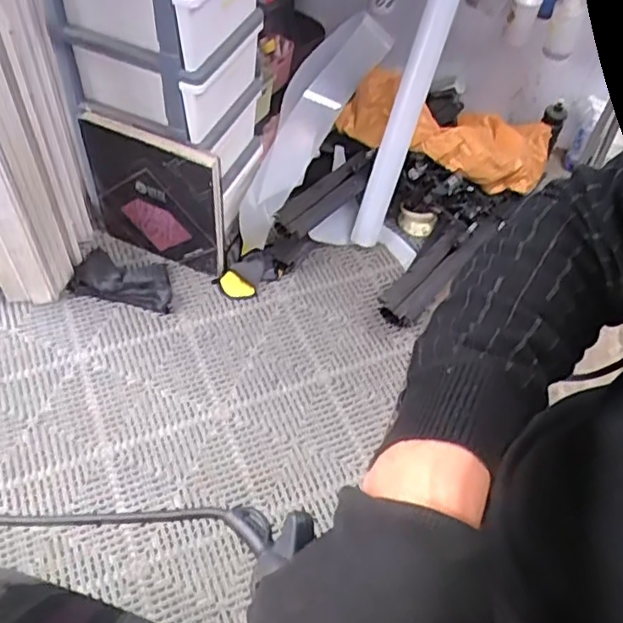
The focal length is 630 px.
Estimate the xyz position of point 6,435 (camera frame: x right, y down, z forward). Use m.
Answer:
(-0.728, 0.296, 1.512)

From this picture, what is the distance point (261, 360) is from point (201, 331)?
193mm

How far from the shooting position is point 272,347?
169.4 centimetres

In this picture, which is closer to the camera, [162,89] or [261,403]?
[162,89]

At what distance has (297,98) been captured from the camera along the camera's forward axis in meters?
1.672

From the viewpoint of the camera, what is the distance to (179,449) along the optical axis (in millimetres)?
1522

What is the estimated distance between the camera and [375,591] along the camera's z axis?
0.815 feet

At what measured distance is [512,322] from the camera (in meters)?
0.336

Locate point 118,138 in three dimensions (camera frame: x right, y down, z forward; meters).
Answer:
(-0.478, -0.428, 1.566)

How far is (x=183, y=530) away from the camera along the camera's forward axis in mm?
1393

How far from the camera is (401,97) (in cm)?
150.9

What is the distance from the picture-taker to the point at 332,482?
1502 mm

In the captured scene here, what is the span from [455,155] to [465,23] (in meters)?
0.316

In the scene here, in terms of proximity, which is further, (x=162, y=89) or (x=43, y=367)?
(x=43, y=367)

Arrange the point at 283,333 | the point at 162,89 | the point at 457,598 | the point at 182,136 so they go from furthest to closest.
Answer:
the point at 283,333, the point at 182,136, the point at 162,89, the point at 457,598

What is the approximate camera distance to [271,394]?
5.263 ft

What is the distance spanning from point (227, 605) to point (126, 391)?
58.7 centimetres

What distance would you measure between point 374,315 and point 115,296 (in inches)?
28.45

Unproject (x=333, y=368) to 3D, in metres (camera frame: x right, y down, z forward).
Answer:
(0.056, 0.148, 1.646)

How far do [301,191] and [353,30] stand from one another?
43.3 cm

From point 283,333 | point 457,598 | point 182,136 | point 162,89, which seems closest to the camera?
point 457,598

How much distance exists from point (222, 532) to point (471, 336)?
3.988 feet
